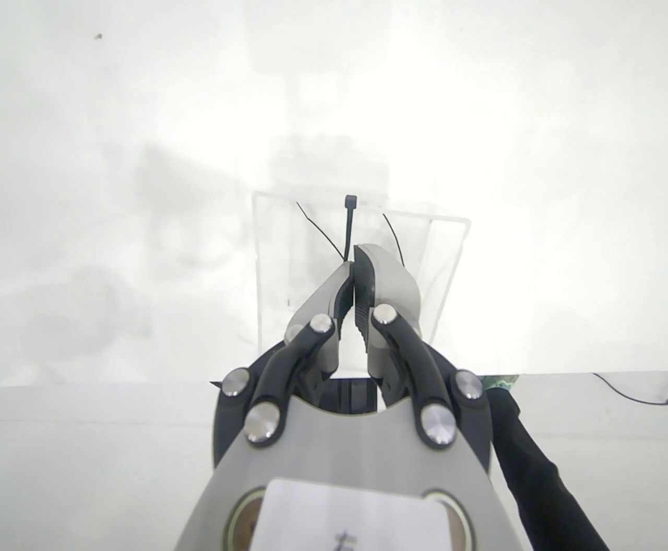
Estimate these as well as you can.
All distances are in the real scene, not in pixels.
Point (570,122) and point (121,481): distance?
Answer: 2.67 meters
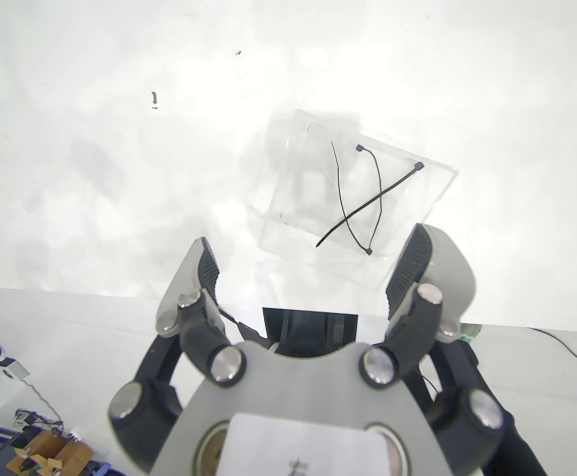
Point (247,80) and point (525,426): distance?
Answer: 2.35 meters
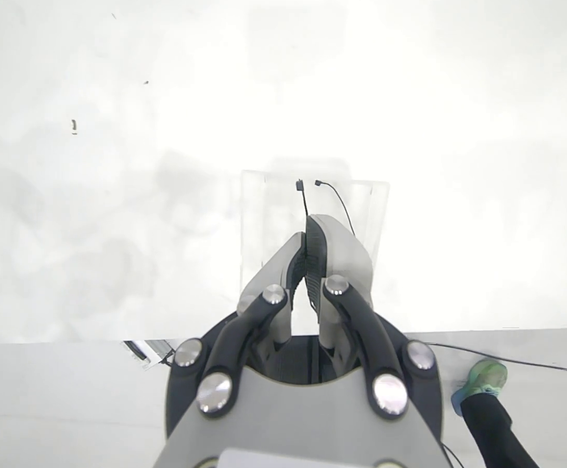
Point (497,299) and the sheet near (259,216): distance?
Answer: 0.21 meters
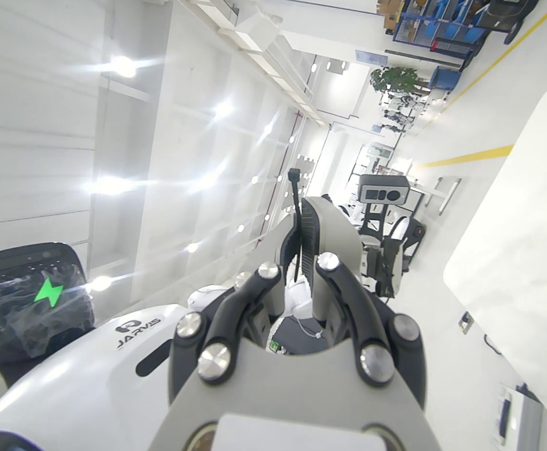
Point (111,278) and point (441,164): distance?
Answer: 7.02 meters
